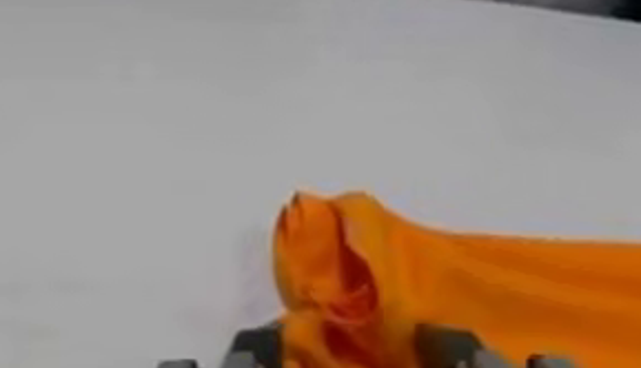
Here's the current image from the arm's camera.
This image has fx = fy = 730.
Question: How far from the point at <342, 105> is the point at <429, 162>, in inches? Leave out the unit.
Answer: 2.5

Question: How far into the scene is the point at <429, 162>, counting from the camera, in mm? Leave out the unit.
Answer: 346

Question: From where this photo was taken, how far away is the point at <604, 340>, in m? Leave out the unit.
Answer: 0.264

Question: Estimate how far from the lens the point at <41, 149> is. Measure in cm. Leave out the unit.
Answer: 30.1

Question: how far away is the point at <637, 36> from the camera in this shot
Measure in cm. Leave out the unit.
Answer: 58.9

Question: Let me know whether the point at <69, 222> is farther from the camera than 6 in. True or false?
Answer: True.

